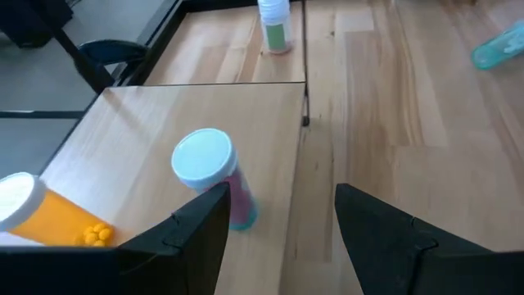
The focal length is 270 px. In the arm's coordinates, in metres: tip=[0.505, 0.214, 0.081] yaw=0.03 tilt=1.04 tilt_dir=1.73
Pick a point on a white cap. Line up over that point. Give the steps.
White cap: pixel (22, 188)
Going straight down, the gripper lands at: (307, 258)
Gap right in the picture ~ -0.118 m
Gap up in the picture ~ 0.007 m
Picture right, in the arm's axes = (cos(yaw), sin(yaw)) = (cos(0.03), sin(0.03)) = (1.000, 0.030)
Picture up, in the arm's axes = (-sin(yaw), cos(yaw)) = (-0.030, 1.000)
Move = gap right * picture right + gap up * picture up = -0.118 * (1.000, 0.030) + 0.007 * (-0.030, 1.000) = (-0.118, 0.003) m
Target = tip + move = (0.505, 0.214) + (-0.118, 0.003) = (0.387, 0.217) m
Distance to move = sqrt((-0.118)**2 + 0.003**2) = 0.118 m
Lined up to begin with (within 0.02 m)? 0.118 >= 0.02, so no
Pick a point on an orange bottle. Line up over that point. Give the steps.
Orange bottle: pixel (41, 216)
Going straight down, the gripper lands at: (307, 258)
Gap right in the picture ~ -0.115 m
Gap up in the picture ~ -0.002 m
Picture right, in the arm's axes = (cos(yaw), sin(yaw)) = (cos(0.03), sin(0.03)) = (1.000, 0.030)
Picture up, in the arm's axes = (-sin(yaw), cos(yaw)) = (-0.030, 1.000)
Move = gap right * picture right + gap up * picture up = -0.115 * (1.000, 0.030) + (-0.002) * (-0.030, 1.000) = (-0.115, -0.005) m
Target = tip + move = (0.505, 0.214) + (-0.115, -0.005) = (0.390, 0.209) m
Distance to move = sqrt((-0.115)**2 + (-0.005)**2) = 0.115 m
Lined up to begin with (within 0.02 m)? 0.115 >= 0.02, so no
